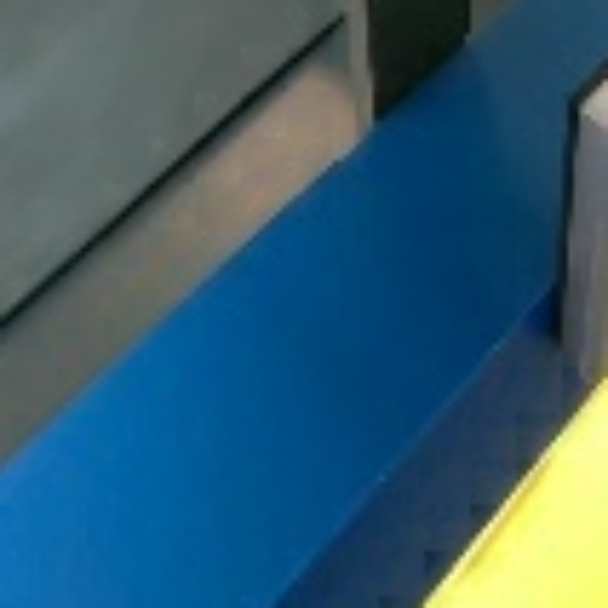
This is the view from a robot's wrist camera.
**At what distance from the camera does the surface at column 301, row 570 appear? Use centimetres. Leave out the unit.**
12.1

**depth from camera for the surface at column 192, row 524
Use centimetres. Leave out the unit.**
12.6

**For this image, determine the depth of the surface at column 478, row 117. Use centimetres. Leave out the unit.**
16.2

**Can you tell how far the surface at column 249, row 123 is from the camera? Use centimetres. Leave out the unit.**
60.5

**What's the distance from my viewpoint to the surface at column 88, row 605? Use centimetres. Leave out the unit.**
12.1

